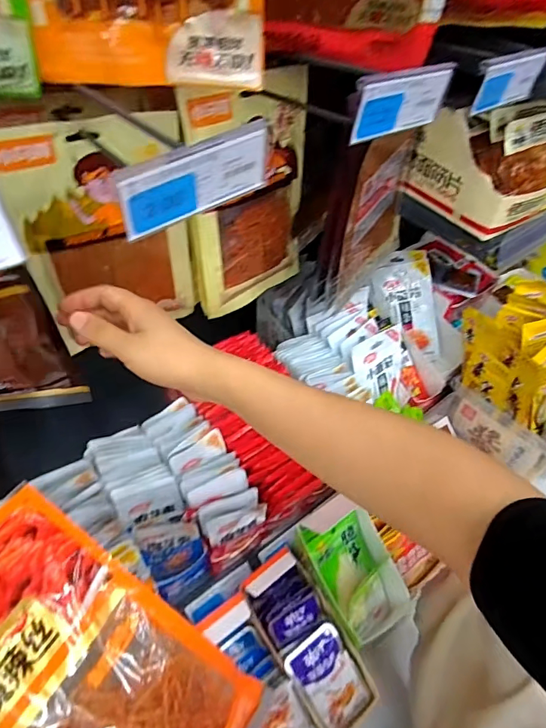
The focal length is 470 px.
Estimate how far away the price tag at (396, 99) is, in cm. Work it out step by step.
Endpoints: (350, 145), (453, 64)
True span: about 9.6 cm
Apparent span = sqrt((453 - 350)^2 + (145 - 64)^2) = 131 px
Depth = focal length * true span / apparent span = 470 * 9.6 / 131 = 34.4 cm
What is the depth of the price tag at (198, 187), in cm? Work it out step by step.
Endpoints: (119, 205), (268, 149)
True span: about 9.3 cm
Apparent span = sqrt((268 - 119)^2 + (205 - 149)^2) = 159 px
Depth = focal length * true span / apparent span = 470 * 9.3 / 159 = 27.5 cm
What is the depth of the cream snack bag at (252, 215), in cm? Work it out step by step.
Endpoints: (206, 86), (227, 314)
True span: about 26.5 cm
Apparent span = sqrt((227 - 206)^2 + (314 - 86)^2) = 229 px
Depth = focal length * true span / apparent span = 470 * 26.5 / 229 = 54.4 cm
